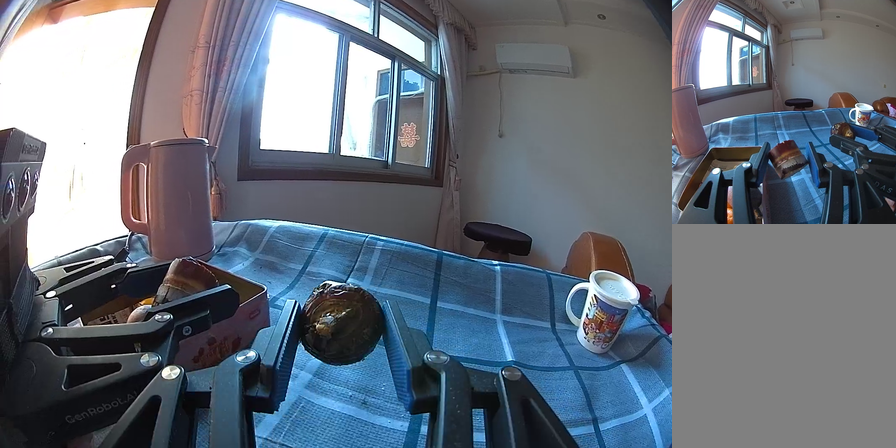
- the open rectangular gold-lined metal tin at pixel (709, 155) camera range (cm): 20.1
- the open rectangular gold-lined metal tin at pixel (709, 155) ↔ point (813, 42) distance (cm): 279.4
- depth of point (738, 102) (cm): 142.4
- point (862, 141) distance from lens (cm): 28.2
